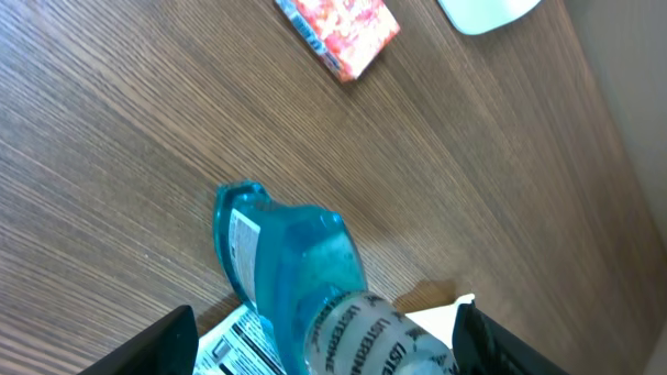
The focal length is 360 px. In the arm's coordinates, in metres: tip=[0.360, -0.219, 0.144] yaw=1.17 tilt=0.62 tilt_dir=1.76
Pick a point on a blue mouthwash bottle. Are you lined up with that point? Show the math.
Blue mouthwash bottle: pixel (354, 350)
Spot straight below the gripper: (285, 293)
Gap right in the image ≈ 0.006 m
Gap up in the image ≈ -0.006 m
Image right, in the arm's axes = (cos(yaw), sin(yaw)) = (cos(1.17), sin(1.17)) = (0.390, 0.921)
Image up, in the arm's axes = (-sin(yaw), cos(yaw)) = (-0.921, 0.390)
Move = gap right · image right + gap up · image up = 0.006 · (0.390, 0.921) + (-0.006) · (-0.921, 0.390) = (0.008, 0.003) m
Goal = tip + move = (0.360, -0.219) + (0.008, 0.003) = (0.368, -0.216) m
Distance to move = √(0.008² + 0.003²) = 0.009 m
Lined up (within 0.02 m)? 0.009 < 0.02, so yes
